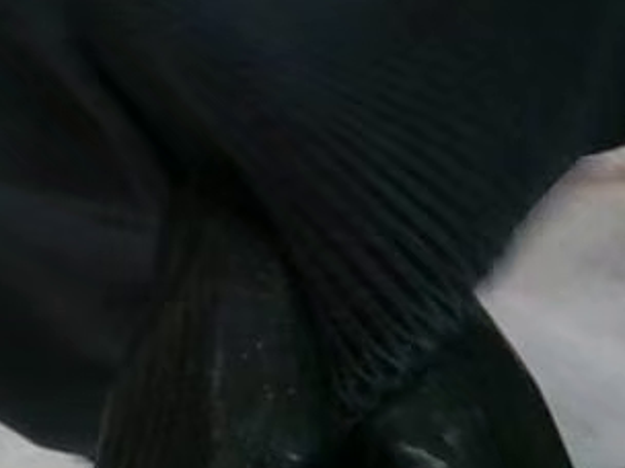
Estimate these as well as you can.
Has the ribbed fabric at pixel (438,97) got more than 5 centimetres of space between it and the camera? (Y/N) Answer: Y
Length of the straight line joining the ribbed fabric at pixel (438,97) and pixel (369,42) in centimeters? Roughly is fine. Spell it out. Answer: One centimetre
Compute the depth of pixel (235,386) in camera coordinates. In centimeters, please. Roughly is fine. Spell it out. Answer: Six centimetres
